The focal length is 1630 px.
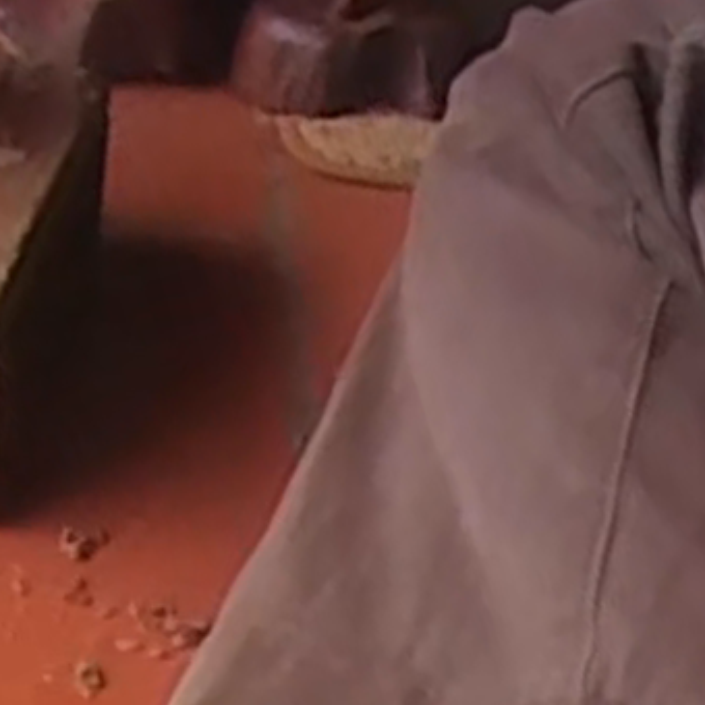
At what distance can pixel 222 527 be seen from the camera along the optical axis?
1.773 ft

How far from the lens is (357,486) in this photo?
1.380 ft

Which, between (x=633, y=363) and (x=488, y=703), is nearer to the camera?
(x=488, y=703)

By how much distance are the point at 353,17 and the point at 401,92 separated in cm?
4.6

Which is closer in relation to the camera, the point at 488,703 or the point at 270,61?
the point at 488,703

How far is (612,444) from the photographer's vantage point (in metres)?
0.371

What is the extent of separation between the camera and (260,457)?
2.000 feet

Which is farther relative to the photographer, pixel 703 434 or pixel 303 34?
pixel 303 34

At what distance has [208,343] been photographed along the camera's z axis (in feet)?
2.138

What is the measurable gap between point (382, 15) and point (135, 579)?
1.491 feet

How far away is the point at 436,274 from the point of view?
0.438 meters

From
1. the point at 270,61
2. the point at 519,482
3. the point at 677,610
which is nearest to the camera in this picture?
the point at 677,610

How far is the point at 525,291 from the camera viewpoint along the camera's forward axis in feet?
1.333

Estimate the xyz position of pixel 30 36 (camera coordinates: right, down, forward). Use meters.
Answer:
(-0.180, -0.176, 0.911)

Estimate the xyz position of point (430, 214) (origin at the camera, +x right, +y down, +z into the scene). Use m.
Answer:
(0.021, -0.038, 0.456)

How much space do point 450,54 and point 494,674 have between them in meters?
0.564

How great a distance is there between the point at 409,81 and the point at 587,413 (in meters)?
0.514

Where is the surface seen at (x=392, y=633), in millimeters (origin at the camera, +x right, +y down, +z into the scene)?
(9, 63, 368)

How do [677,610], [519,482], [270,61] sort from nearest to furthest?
1. [677,610]
2. [519,482]
3. [270,61]

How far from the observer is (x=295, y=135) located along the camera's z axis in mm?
851

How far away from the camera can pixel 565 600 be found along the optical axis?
1.141ft

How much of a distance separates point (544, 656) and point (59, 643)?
175 mm

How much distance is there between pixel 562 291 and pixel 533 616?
89 millimetres
